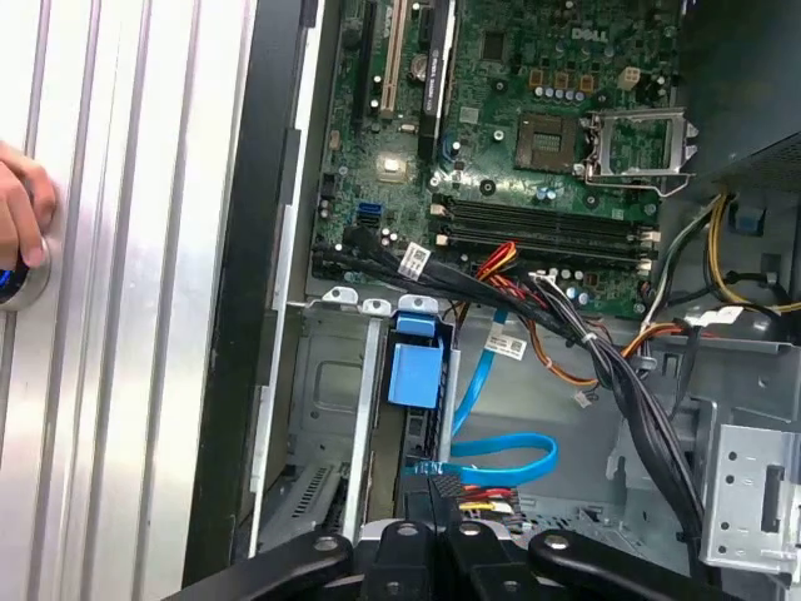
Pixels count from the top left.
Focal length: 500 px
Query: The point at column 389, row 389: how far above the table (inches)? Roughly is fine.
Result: Its height is 6 in.
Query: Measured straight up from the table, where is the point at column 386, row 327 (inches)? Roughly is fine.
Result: Its height is 6 in.
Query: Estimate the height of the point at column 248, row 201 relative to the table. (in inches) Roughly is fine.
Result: It's 7 in up.
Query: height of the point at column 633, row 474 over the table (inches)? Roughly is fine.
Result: It's 2 in up.
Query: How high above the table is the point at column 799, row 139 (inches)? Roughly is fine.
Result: Its height is 5 in.
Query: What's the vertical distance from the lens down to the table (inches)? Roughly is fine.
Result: The camera is at 15 in.
